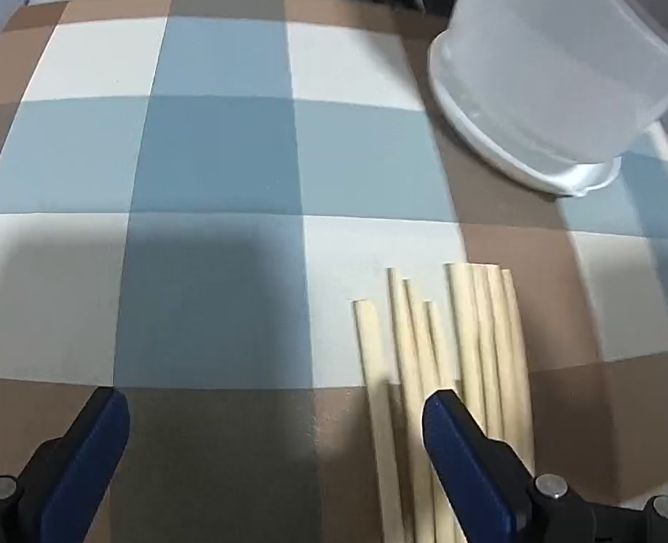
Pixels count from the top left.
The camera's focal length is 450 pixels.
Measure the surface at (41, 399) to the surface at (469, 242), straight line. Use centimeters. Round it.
17 centimeters

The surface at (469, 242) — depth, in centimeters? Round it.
18 centimeters

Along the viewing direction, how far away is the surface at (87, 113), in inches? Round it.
6 inches

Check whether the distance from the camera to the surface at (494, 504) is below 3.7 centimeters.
No

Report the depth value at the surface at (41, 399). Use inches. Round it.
5 inches

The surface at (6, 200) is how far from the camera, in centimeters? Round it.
14 centimeters

